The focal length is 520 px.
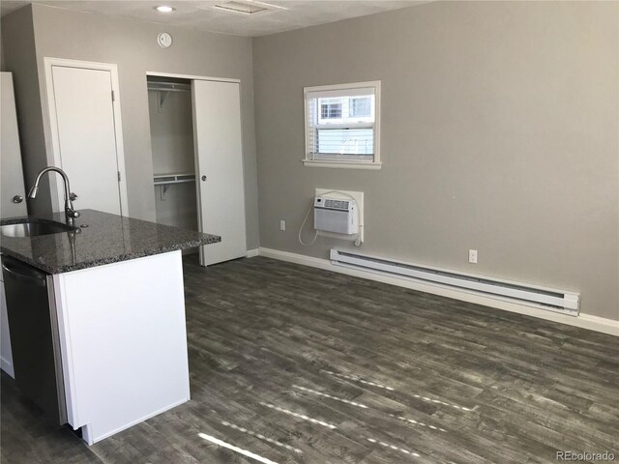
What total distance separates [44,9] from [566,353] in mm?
4697

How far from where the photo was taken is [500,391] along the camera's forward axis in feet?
9.52

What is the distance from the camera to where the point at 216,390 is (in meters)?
2.96

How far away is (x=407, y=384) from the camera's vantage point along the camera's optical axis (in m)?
2.99

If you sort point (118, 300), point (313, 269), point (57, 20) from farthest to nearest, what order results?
point (313, 269), point (57, 20), point (118, 300)

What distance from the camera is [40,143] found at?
436cm

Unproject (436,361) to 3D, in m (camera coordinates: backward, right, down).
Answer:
(-3.29, 0.81, 0.82)

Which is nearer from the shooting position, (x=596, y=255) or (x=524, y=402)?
(x=524, y=402)

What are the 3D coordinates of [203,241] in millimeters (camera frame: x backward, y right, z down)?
(-2637, -542, 47)

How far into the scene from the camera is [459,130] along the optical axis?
4.26 meters

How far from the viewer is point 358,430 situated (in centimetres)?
253

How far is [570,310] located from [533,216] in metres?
0.75

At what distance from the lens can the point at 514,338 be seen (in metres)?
3.62

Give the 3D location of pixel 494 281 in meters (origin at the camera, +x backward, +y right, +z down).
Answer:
(-4.22, 1.52, 0.41)

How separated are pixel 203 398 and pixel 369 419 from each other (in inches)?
36.5

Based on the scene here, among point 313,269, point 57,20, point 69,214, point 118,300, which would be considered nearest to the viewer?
point 118,300

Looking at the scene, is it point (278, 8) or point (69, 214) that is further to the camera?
point (278, 8)

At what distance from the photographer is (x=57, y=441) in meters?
2.48

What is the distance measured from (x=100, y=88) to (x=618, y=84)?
4.10 metres

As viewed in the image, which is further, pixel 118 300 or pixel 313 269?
pixel 313 269

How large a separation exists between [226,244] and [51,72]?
2438 mm

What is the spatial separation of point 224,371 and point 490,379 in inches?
63.0

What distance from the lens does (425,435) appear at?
2.49 meters
